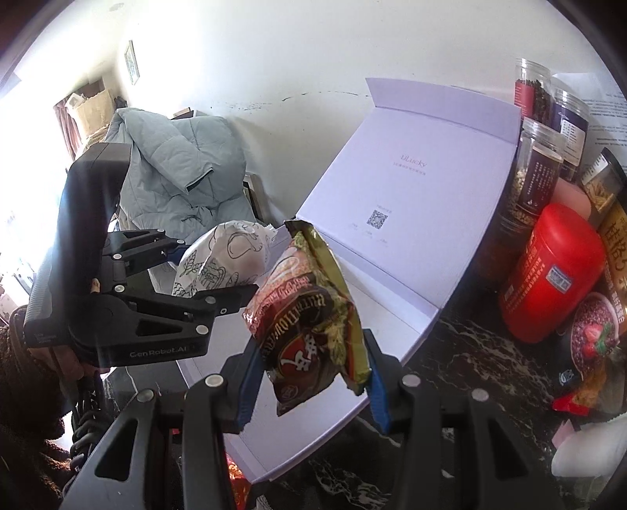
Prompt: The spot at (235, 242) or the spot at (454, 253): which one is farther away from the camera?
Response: spot at (454, 253)

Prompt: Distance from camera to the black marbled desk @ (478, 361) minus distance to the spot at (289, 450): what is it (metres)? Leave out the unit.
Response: 0.030

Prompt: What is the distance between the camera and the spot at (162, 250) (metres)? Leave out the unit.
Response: 0.170

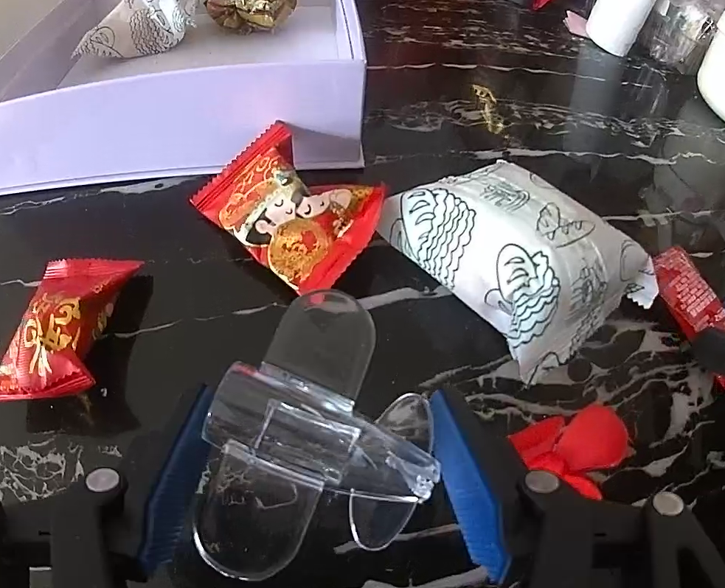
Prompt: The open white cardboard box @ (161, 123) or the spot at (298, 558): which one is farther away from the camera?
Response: open white cardboard box @ (161, 123)

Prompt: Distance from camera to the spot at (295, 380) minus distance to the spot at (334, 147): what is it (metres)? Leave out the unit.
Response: -0.098

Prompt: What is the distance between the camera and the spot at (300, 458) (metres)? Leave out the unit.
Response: 0.103

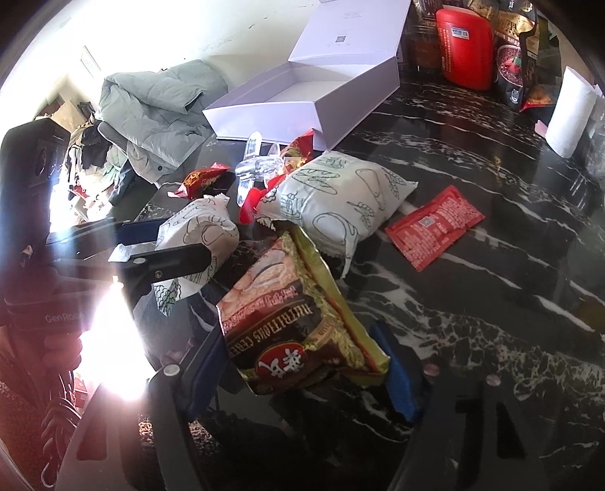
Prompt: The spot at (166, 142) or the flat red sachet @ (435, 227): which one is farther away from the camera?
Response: spot at (166, 142)

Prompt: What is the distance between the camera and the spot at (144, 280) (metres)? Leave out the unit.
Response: 0.104

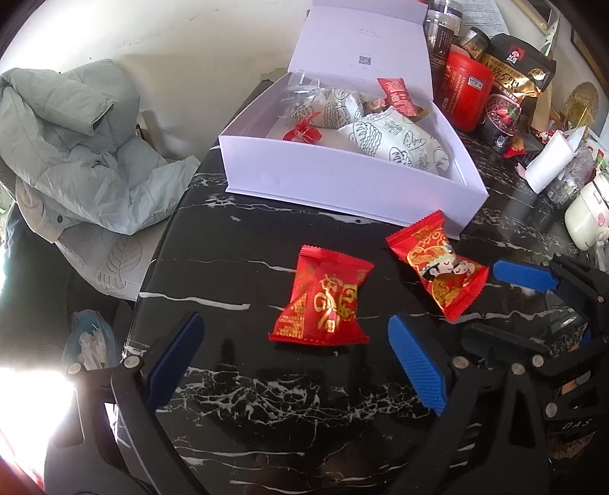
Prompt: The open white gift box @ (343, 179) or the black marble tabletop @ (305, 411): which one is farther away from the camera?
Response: open white gift box

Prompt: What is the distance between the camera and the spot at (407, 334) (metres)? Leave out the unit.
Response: 0.088

